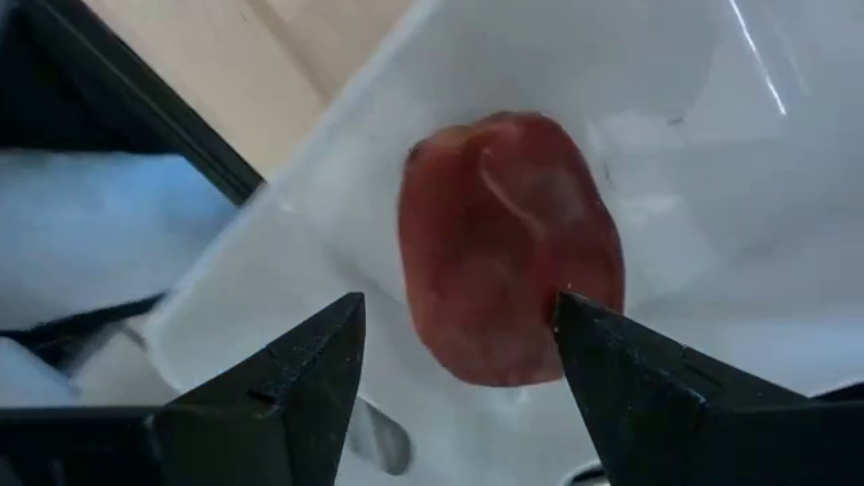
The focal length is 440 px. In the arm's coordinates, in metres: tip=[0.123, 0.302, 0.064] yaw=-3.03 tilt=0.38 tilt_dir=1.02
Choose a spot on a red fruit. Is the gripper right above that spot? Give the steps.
Red fruit: at (510, 243)
Where the gripper would land: (480, 276)
Offset right in the picture ≈ 0.007 m
Offset up in the picture ≈ 0.009 m
Picture right, in the arm's axes = (cos(yaw), sin(yaw)) = (cos(-3.03), sin(-3.03)) = (-0.994, -0.111)
Picture up, in the arm's axes = (-sin(yaw), cos(yaw)) = (0.111, -0.994)
Move = offset right × picture right + offset up × picture up = 0.007 × (-0.994, -0.111) + 0.009 × (0.111, -0.994) = (-0.006, -0.010) m
Target = tip + move = (0.123, 0.302) + (-0.006, -0.010) = (0.117, 0.292) m
Distance to move = √((-0.006)² + (-0.010)²) = 0.012 m
Lined up (within 0.02 m)? 0.012 < 0.02, so yes
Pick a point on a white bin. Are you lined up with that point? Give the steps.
White bin: at (675, 81)
Where the gripper would land: (480, 276)
Offset right in the picture ≈ 0.049 m
Offset up in the picture ≈ 0.040 m
Picture right, in the arm's axes = (cos(yaw), sin(yaw)) = (cos(-3.03), sin(-3.03)) = (-0.994, -0.111)
Picture up, in the arm's axes = (-sin(yaw), cos(yaw)) = (0.111, -0.994)
Move = offset right × picture right + offset up × picture up = 0.049 × (-0.994, -0.111) + 0.040 × (0.111, -0.994) = (-0.044, -0.045) m
Target = tip + move = (0.123, 0.302) + (-0.044, -0.045) = (0.079, 0.257) m
Distance to move = √((-0.044)² + (-0.045)²) = 0.063 m
Lined up (within 0.02 m)? 0.063 ≥ 0.02, so no
